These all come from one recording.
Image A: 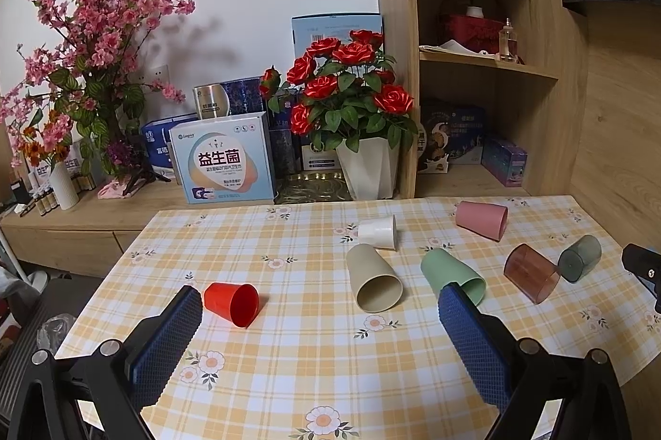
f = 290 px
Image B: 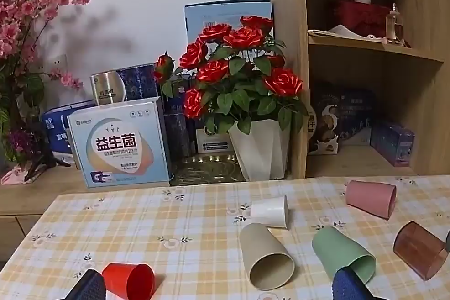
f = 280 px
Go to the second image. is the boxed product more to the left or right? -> left
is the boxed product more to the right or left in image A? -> left
